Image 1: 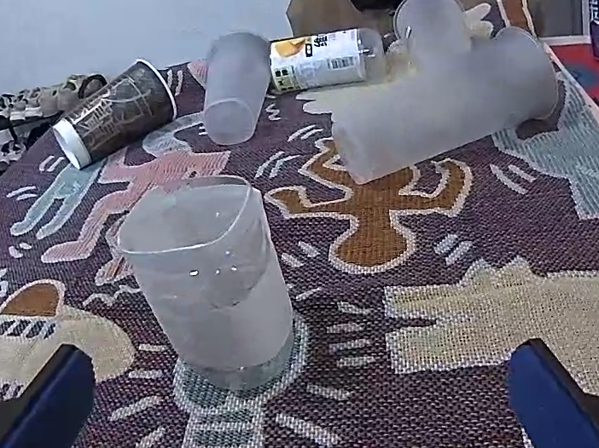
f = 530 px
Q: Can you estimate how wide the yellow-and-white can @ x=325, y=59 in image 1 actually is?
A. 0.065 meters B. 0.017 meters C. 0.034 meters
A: A. 0.065 meters
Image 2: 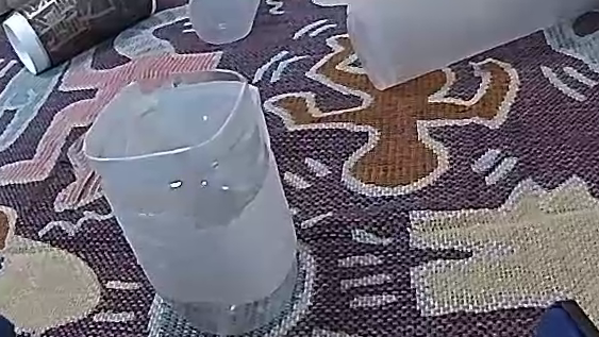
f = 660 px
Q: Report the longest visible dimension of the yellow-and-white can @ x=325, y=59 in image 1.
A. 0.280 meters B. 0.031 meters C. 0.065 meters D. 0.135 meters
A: D. 0.135 meters
